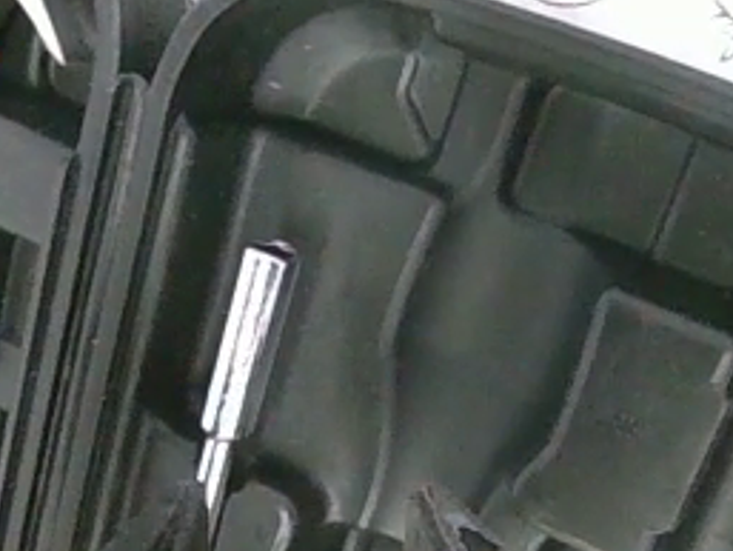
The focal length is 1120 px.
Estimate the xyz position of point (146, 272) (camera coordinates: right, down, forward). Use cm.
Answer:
(-3.9, 0.0, 19.6)

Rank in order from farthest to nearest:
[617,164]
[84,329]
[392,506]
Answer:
1. [84,329]
2. [392,506]
3. [617,164]

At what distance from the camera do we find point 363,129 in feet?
0.603

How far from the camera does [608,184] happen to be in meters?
0.158

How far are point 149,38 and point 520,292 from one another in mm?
76

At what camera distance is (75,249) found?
19.9 centimetres

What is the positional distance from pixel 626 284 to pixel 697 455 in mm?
26

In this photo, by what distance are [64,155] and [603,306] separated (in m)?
0.097

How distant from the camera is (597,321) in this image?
0.162m

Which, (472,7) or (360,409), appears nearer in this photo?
(472,7)

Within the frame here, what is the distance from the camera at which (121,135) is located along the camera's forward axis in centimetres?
19.2

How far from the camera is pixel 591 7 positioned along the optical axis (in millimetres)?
180

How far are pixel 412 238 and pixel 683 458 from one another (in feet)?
0.174

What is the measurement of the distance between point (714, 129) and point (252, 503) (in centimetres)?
9.7

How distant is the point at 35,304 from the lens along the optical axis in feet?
0.668

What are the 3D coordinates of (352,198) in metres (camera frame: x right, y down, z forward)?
(-0.003, -0.012, 0.184)

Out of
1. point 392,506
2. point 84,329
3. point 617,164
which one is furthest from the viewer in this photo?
point 84,329

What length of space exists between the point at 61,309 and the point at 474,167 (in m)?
0.084

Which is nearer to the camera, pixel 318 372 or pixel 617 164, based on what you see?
pixel 617 164

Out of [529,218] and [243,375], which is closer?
[529,218]

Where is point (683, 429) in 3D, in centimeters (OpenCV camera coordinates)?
(4.4, 2.2, 15.6)

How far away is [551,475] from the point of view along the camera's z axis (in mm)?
167

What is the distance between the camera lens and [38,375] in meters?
0.208
